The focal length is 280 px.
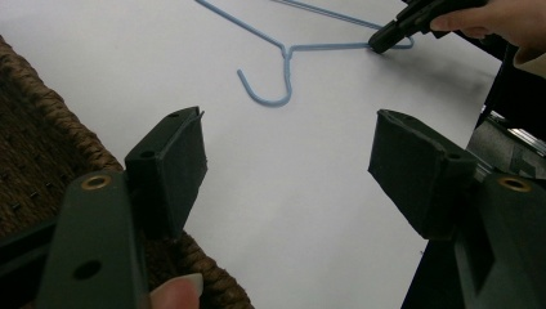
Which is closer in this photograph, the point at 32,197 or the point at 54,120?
the point at 54,120

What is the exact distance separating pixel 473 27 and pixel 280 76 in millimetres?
234

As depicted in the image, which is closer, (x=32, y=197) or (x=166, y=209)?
(x=166, y=209)

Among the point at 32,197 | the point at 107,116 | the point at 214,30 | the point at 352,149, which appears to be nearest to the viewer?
the point at 32,197

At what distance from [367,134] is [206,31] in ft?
0.72

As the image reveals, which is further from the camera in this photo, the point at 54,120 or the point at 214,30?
the point at 214,30

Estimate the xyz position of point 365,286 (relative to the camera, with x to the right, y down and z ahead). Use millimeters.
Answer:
(72, 104, 219)

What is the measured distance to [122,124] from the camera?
23.8 cm

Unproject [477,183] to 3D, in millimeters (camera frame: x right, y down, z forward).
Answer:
(57, 8, 77)

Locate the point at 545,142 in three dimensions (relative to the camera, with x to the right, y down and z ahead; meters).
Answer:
(1.327, -0.061, 1.354)

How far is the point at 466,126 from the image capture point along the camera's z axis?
35.5 centimetres

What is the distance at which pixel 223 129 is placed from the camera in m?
0.26

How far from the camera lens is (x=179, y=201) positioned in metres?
0.09

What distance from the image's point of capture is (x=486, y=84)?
419 millimetres

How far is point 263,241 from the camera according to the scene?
21.7cm

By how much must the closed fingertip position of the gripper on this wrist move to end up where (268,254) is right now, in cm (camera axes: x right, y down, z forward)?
(-0.8, 8.1, 10.5)

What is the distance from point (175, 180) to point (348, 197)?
0.20 m

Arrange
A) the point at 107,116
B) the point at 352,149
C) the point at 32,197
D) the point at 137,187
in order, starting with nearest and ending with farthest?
the point at 137,187 → the point at 32,197 → the point at 107,116 → the point at 352,149

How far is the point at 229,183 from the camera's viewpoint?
0.23 meters

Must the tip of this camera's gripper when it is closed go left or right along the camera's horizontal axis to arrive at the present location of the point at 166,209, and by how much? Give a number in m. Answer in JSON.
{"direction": "left", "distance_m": 0.036}

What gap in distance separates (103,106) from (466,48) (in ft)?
1.76

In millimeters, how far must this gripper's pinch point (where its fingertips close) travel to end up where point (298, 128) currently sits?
180

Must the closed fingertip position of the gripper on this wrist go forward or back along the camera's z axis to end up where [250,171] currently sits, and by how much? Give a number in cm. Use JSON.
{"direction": "forward", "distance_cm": 13.8}

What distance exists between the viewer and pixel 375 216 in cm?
25.4

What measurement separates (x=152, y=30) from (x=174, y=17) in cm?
3.5

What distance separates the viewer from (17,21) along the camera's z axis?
0.27m

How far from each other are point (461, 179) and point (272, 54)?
0.29 metres
